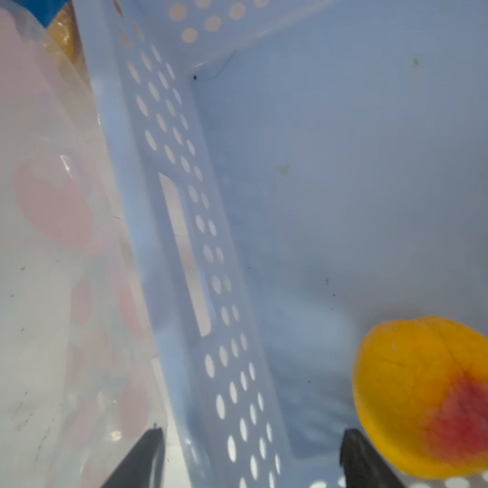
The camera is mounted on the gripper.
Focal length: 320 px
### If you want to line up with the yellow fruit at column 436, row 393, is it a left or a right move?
right

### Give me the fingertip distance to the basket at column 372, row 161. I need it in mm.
around 147 millimeters

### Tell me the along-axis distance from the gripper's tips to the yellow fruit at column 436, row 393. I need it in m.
around 0.022 meters

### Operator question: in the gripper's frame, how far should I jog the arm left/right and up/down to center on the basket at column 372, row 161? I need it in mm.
right by 65 millimeters, then up by 61 millimeters

